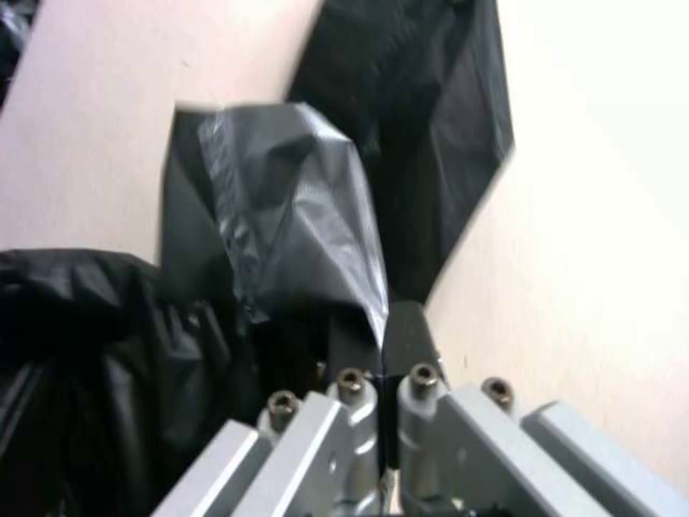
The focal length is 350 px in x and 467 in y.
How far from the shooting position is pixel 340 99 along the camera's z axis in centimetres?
43.4

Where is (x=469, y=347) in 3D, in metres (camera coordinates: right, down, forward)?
(0.152, 0.077, 0.422)

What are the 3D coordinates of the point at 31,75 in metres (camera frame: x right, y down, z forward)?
(-0.527, -0.237, 0.587)

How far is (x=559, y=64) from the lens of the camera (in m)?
0.39

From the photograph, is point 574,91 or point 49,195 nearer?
point 574,91

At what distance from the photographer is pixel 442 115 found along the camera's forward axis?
382mm

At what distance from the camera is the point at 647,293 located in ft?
1.22

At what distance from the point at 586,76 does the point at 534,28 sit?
0.228ft

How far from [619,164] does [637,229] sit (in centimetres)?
5.6

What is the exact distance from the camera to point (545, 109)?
0.39 m

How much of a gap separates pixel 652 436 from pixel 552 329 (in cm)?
12.9

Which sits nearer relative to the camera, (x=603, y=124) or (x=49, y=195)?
(x=603, y=124)

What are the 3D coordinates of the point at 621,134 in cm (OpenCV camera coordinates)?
(30.1, -10.4, 37.5)

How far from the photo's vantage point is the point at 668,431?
0.37 metres

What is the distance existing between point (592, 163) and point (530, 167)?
63 millimetres

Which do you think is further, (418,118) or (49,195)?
(49,195)

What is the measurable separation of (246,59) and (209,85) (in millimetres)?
65

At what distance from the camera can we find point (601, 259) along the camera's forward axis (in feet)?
1.26

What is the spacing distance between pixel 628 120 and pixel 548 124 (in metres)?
0.08

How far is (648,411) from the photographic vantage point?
0.38m

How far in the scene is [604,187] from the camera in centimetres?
38.1
